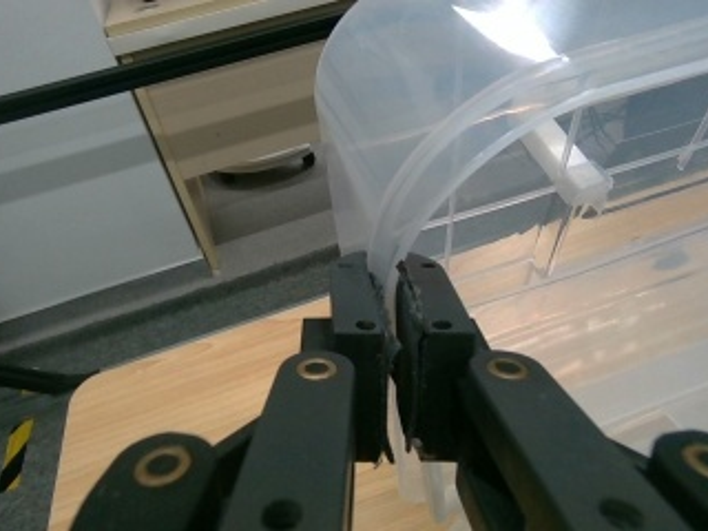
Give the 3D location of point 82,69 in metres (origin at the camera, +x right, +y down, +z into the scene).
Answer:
(-0.625, -0.452, 1.072)

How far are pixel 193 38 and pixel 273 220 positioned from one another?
69.3 cm

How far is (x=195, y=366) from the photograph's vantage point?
1.396 ft

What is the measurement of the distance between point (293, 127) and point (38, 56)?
0.623m

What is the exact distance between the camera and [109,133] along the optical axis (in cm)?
116.2

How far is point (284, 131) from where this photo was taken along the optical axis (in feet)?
4.423

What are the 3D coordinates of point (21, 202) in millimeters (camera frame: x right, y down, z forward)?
(-844, -160, 1173)

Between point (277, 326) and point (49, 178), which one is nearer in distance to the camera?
point (277, 326)

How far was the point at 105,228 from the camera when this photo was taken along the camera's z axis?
128.8 centimetres

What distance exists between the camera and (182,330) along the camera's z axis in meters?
1.338

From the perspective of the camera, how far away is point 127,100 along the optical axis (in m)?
1.138

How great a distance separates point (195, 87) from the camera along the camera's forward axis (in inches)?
47.22

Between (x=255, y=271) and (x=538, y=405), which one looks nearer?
(x=538, y=405)

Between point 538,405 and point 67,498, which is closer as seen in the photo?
point 538,405

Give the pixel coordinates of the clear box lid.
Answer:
[439,167]

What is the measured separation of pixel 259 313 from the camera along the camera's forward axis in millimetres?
1357

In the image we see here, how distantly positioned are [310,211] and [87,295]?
760mm

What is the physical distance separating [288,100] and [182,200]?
0.405 meters
